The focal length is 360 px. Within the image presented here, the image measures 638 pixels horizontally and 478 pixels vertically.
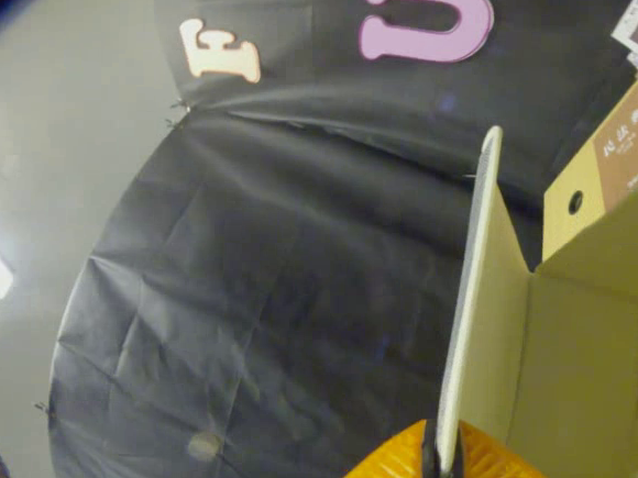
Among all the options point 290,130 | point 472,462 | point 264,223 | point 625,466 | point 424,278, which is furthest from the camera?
point 290,130

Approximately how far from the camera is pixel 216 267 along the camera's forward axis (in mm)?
946

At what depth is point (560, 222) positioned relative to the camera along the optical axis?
2.230ft

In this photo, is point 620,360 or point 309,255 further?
point 309,255

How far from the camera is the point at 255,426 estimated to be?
0.723 m

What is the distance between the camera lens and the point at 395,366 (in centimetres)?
74.9

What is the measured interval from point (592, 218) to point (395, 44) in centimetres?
65.3

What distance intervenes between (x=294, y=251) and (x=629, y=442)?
83.8cm

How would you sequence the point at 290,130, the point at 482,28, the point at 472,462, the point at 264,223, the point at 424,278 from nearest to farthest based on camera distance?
the point at 472,462 < the point at 482,28 < the point at 424,278 < the point at 264,223 < the point at 290,130

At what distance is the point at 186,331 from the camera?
0.869 metres

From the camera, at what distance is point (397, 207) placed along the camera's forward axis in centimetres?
96.3

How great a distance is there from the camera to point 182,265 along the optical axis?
3.186 ft

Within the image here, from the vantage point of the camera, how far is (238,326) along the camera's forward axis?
0.852 meters

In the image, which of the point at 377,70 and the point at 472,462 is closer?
the point at 472,462

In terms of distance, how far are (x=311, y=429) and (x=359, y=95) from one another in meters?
0.987

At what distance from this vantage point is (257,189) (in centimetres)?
106.1

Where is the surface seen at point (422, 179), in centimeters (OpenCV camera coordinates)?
(28.3, -19.7, 98.0)

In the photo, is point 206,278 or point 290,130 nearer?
point 206,278

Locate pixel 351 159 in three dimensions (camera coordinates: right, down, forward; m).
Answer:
(0.084, -0.267, 1.048)

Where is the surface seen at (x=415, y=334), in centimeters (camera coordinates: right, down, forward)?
(21.5, 25.3, 78.1)

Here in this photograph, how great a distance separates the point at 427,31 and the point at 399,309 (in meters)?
0.766

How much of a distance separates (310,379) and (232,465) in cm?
32.6

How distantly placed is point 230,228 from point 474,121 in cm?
73.4
